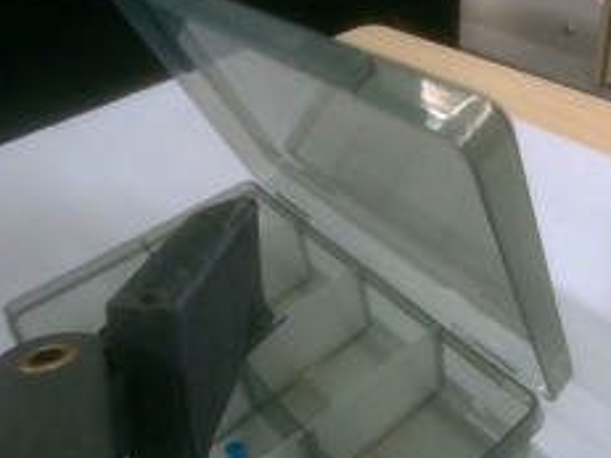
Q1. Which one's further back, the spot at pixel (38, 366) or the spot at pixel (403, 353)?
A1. The spot at pixel (403, 353)

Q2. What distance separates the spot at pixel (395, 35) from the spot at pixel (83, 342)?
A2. Around 58.0 centimeters

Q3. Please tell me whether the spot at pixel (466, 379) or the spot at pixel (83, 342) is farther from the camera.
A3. The spot at pixel (466, 379)

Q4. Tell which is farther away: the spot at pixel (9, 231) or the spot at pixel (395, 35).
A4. The spot at pixel (395, 35)

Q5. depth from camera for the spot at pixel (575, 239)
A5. Around 29.7 centimeters

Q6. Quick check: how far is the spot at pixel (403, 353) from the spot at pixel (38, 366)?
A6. Around 16.0 centimeters

